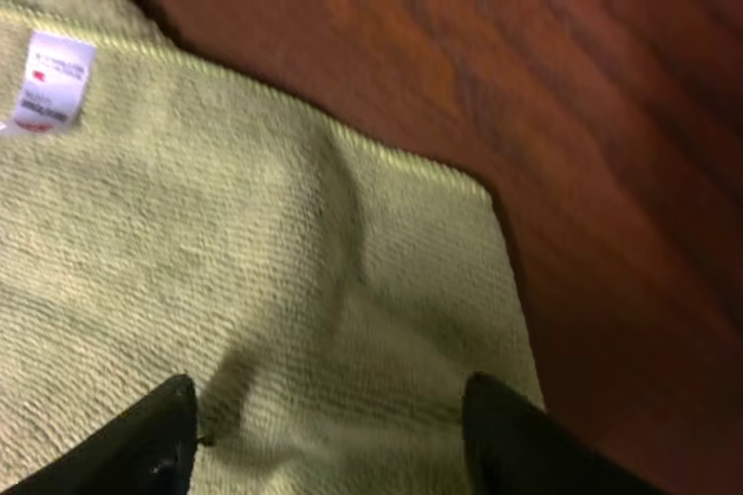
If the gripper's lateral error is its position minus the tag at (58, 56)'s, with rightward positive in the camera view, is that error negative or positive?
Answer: Positive
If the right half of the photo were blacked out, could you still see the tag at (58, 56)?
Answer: Yes
